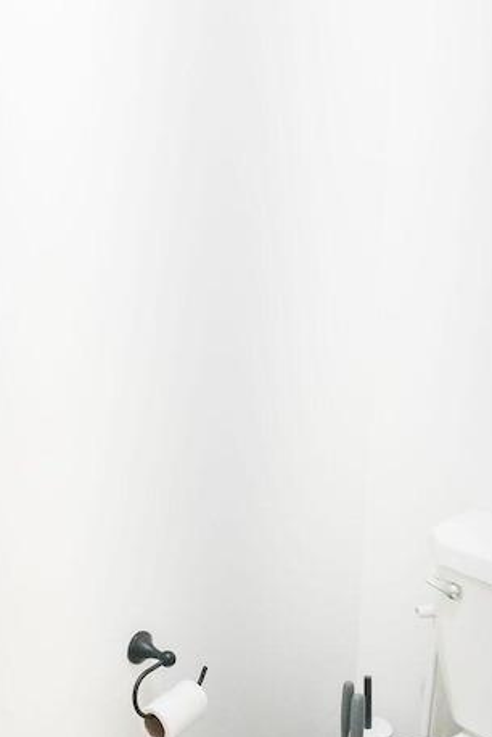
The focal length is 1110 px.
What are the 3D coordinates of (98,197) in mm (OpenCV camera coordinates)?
(-204, -234, 1557)

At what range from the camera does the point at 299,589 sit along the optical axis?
6.92ft

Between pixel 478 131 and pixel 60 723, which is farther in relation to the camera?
pixel 478 131

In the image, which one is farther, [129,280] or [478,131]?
[478,131]

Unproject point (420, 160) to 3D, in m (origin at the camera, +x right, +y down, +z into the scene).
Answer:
(0.31, -0.37, 2.08)

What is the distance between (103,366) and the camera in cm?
161

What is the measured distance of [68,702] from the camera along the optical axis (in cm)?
164

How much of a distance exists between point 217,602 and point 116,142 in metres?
0.81

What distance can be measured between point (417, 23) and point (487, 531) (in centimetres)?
90

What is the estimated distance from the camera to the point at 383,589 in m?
2.24

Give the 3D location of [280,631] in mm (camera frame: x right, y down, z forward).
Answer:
(66, 499, 2084)

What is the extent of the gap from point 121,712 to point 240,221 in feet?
2.65

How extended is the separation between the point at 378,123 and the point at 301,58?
0.86 ft

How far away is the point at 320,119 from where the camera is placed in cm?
194

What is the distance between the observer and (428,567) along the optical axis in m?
2.17

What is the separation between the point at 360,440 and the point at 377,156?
53cm

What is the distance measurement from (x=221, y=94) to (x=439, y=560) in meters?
0.86

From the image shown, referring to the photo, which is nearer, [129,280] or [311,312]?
[129,280]

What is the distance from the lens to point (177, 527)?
1789 mm

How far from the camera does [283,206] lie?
74.5 inches

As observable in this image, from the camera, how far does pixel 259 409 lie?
1.92m
